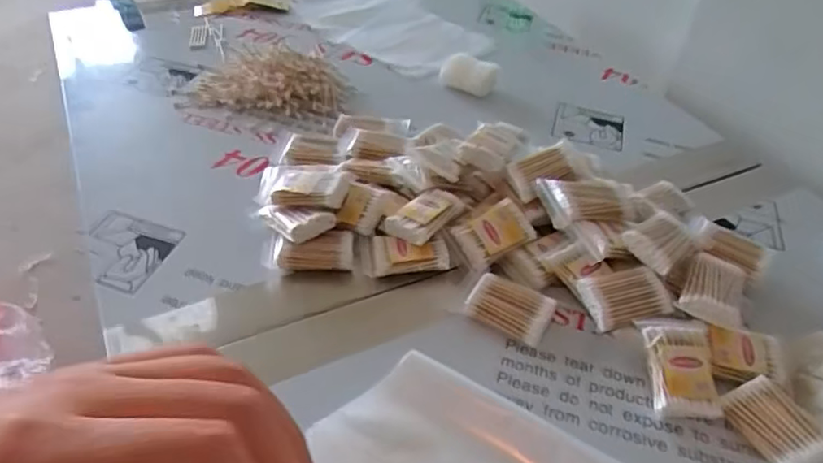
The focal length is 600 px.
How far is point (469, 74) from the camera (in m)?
0.850
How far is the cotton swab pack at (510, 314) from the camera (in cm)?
55.7
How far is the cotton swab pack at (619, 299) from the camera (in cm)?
54.8
